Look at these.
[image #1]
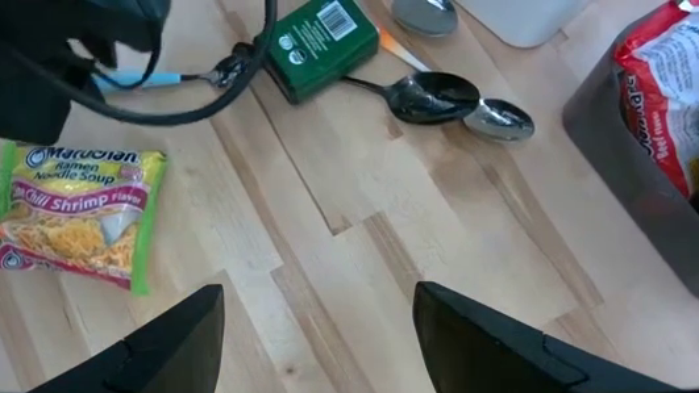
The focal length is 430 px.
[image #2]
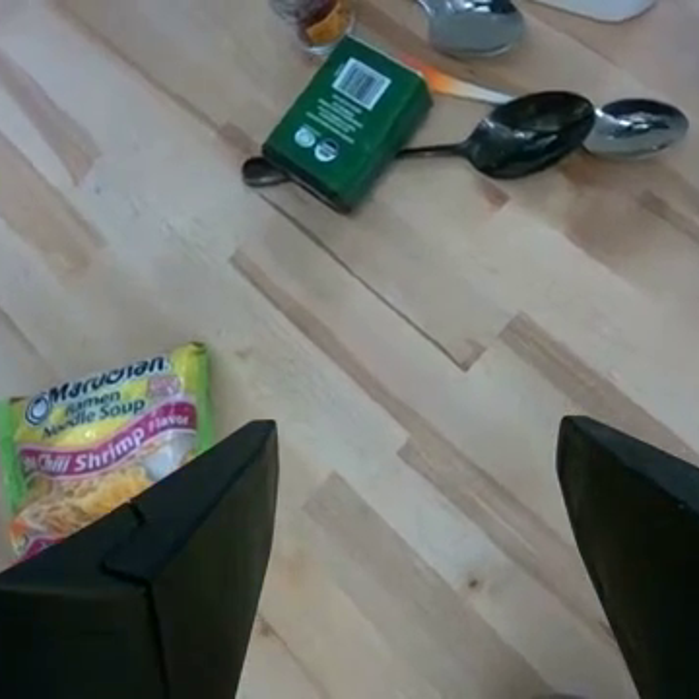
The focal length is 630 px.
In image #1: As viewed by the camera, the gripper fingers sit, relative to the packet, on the right.
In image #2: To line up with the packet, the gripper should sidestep left.
